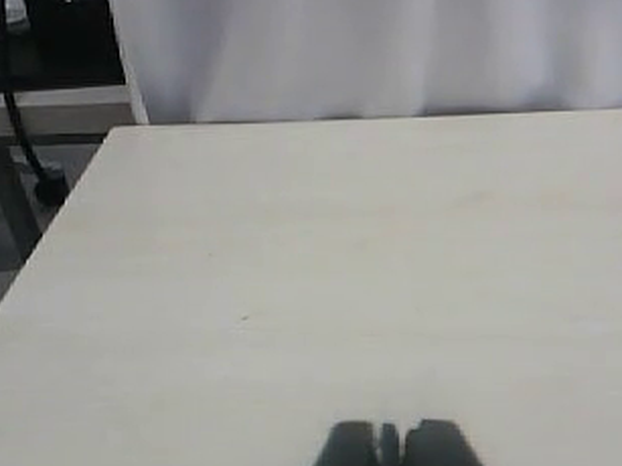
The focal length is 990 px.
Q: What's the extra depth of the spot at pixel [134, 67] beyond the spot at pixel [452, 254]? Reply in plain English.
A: by 7 inches
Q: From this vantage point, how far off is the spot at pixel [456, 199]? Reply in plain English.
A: About 23 inches.
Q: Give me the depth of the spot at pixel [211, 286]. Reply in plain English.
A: I'd say 21 inches.
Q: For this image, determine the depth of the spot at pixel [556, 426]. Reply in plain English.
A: Depth: 16 inches.
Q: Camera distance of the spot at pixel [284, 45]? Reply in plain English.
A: 27 inches or so.
